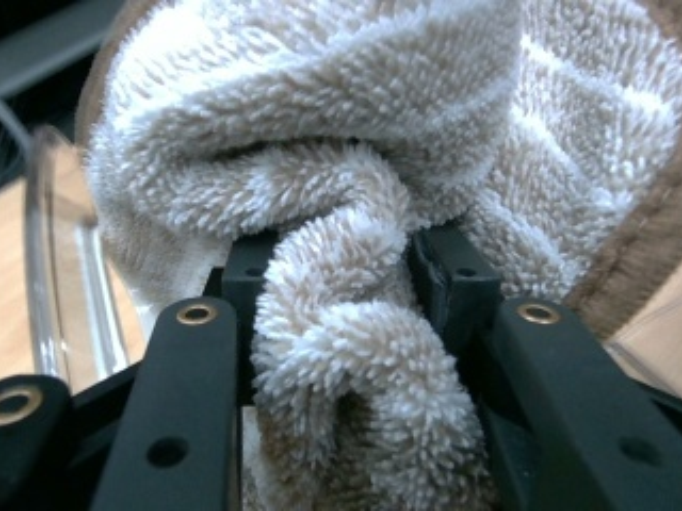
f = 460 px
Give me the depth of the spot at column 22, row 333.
approx. 0.272 m
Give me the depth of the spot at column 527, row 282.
approx. 0.101 m
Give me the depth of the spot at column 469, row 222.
approx. 0.103 m
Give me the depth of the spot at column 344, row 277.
approx. 0.079 m
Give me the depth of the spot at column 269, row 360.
approx. 0.073 m
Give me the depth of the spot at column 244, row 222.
approx. 0.086 m
